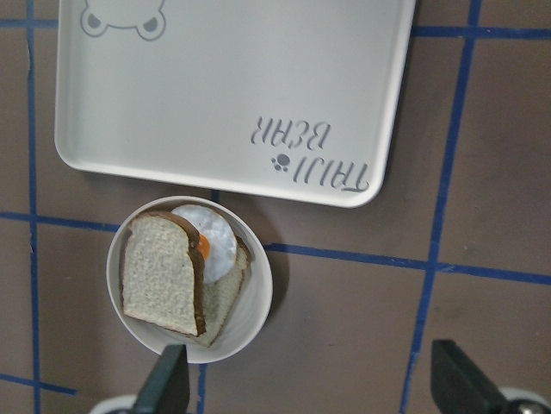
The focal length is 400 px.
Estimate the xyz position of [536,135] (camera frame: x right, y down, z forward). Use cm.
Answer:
(25.3, -7.0, 38.8)

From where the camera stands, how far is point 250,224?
0.459m

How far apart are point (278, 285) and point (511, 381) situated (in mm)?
273

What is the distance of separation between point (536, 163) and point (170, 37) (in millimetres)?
402

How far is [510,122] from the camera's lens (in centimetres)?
39.0

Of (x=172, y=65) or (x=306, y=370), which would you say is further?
(x=306, y=370)

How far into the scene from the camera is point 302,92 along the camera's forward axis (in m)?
0.422

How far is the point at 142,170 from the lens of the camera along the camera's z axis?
471mm

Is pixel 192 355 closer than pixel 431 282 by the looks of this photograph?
No

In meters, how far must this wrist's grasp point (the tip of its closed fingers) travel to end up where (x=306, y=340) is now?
0.322

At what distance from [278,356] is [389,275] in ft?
0.539

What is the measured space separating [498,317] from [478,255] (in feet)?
0.234

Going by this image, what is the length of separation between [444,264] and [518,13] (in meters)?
0.253

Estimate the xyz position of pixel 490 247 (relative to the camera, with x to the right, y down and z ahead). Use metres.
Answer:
(0.221, 0.041, 0.413)

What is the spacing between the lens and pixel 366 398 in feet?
1.525

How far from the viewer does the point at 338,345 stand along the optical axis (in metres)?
0.461

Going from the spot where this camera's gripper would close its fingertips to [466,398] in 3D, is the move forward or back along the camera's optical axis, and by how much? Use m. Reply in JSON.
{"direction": "back", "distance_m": 0.042}

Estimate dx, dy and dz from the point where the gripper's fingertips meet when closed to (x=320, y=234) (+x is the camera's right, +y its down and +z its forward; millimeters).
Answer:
(37, -29, 283)

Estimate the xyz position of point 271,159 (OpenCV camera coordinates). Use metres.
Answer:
(-0.005, -0.054, 0.439)

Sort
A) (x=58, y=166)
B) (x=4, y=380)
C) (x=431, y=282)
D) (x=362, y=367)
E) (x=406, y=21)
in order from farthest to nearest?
1. (x=4, y=380)
2. (x=58, y=166)
3. (x=362, y=367)
4. (x=431, y=282)
5. (x=406, y=21)

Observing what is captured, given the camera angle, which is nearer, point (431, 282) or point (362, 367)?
point (431, 282)

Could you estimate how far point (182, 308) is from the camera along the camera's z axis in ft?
1.448

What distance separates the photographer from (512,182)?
39.9 centimetres

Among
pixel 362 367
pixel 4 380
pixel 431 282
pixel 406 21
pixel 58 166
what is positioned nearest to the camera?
pixel 406 21

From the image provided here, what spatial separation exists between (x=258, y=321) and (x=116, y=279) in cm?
17.7

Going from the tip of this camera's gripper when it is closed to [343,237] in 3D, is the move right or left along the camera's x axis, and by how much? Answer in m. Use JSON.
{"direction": "right", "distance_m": 0.062}

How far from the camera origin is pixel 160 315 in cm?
45.5
